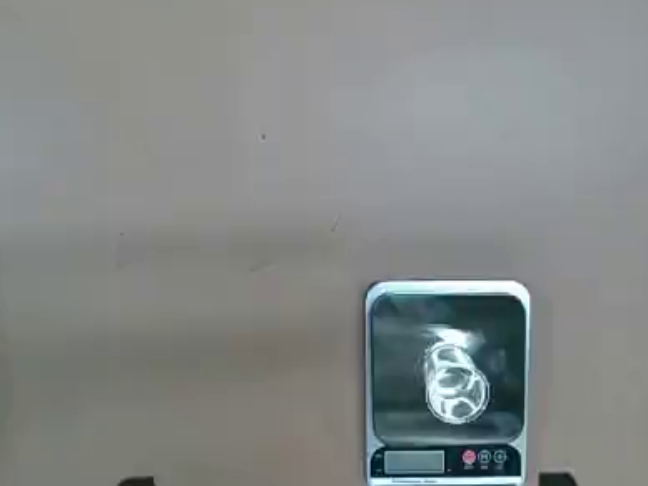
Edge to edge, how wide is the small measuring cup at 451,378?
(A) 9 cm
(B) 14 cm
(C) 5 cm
C

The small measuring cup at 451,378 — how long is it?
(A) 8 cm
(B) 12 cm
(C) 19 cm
A

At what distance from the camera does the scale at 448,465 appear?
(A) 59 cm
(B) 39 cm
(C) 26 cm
A

